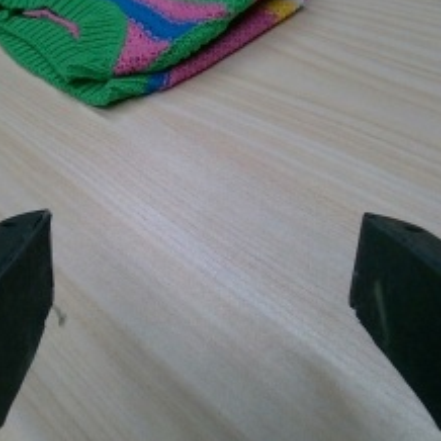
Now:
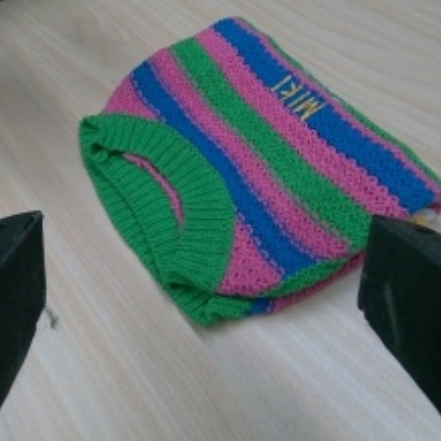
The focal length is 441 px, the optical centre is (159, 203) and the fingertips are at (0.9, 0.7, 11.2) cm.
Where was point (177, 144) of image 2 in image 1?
out of view
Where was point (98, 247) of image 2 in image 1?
[4, 81]
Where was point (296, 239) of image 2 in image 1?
[181, 20]
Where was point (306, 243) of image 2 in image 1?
[189, 18]
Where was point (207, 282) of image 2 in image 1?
[104, 64]
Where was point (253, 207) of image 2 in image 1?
[143, 12]
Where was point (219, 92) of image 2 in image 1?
out of view
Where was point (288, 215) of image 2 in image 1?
[174, 9]
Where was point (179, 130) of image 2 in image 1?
out of view
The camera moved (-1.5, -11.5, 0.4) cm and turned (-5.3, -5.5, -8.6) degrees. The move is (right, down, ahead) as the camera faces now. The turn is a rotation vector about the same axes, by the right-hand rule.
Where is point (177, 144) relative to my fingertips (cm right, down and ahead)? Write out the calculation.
Match in image 1: out of view, so can't triangulate
Depth ≈ 23.3 cm
Right of the camera = (x - centre x) · depth / focal length = (177 - 159) · 23.3 / 441 = 1.0 cm
Down from the camera = (y - centre y) · depth / focal length = (144 - 203) · 23.3 / 441 = -3.1 cm
From the fingertips = (right, down, depth) - fingertips = (1.0, -3.1, 23.3) - (0.9, 0.7, 11.2) = (0.1, -3.8, 12.1) cm
Between the fingers? no
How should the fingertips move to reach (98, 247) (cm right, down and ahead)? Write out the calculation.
Match in image 1: (4, 81)
Lens distortion: small
With the camera's turn undone = (4, 81) rotated by (5.3, 5.5, 8.6) degrees = (69, 21)
Disparity in y = 21 - 247 = -226 px
Pixels from centre = 21 - 203 = -182 px
Depth = (focal length · move down - pixels from centre · move ahead) / disparity = (441 · (-11.5) - (-182) · 0.4) / (-226) = (-5071.5 - (-72.8)) / (-226) = -4998.7 / (-226) = 22.1 cm
Right of the camera = (x - centre x) · depth / focal length = (98 - 159) · 22.1 / 441 = -3.1 cm
Down from the camera = (y - centre y) · depth / focal length = (247 - 203) · 22.1 / 441 = 2.2 cm
From the fingertips = (right, down, depth) - fingertips = (-3.1, 2.2, 22.1) - (0.9, 0.7, 11.2) = (-4.0, 1.5, 10.9) cm
Between the fingers? no
